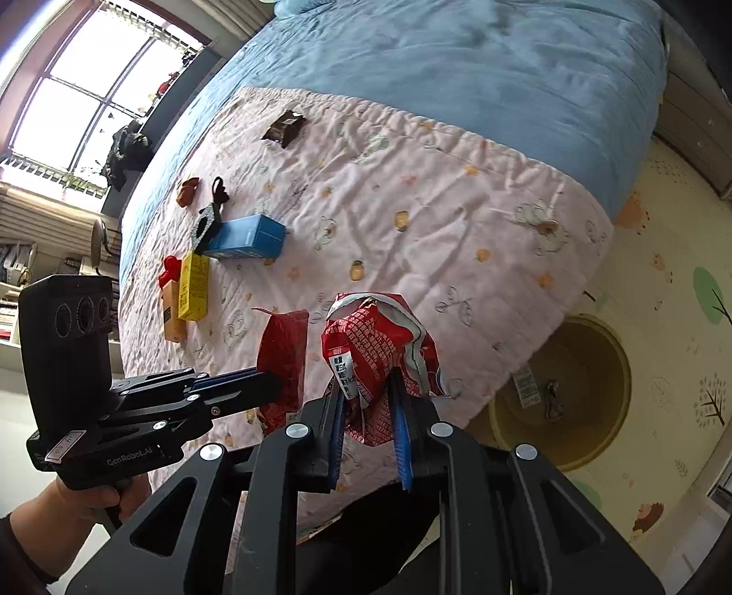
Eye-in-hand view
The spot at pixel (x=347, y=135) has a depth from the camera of 341 millimetres.
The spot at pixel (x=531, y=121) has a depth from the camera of 228 millimetres.
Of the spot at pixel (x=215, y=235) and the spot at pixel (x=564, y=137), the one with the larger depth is the spot at pixel (x=215, y=235).
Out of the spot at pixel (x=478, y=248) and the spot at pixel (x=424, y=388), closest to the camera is the spot at pixel (x=424, y=388).
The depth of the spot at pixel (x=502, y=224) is 227 millimetres.
